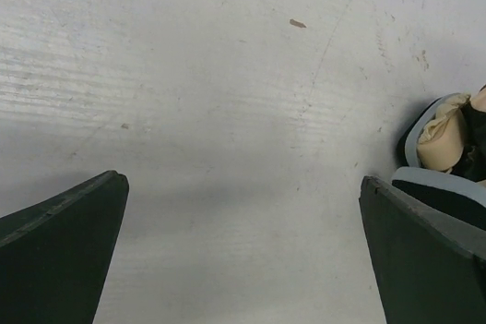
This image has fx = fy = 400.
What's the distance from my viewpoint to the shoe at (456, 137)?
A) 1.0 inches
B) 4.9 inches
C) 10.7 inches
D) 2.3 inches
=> C) 10.7 inches
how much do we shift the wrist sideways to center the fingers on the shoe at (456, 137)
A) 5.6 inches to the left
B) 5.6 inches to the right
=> B) 5.6 inches to the right
